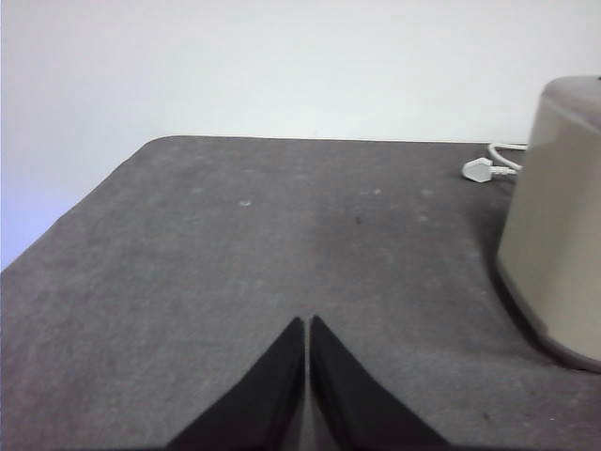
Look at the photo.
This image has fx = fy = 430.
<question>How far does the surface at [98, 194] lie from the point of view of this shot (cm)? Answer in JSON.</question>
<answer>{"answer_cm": 57.1}</answer>
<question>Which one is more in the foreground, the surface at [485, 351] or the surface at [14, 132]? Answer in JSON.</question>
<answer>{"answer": "surface at [485, 351]"}</answer>
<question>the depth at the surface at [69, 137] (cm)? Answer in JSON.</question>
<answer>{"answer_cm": 76.4}</answer>
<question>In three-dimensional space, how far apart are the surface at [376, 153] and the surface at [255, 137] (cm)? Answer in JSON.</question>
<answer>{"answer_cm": 21.9}</answer>
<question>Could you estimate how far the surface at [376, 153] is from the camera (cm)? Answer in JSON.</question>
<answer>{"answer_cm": 70.2}</answer>
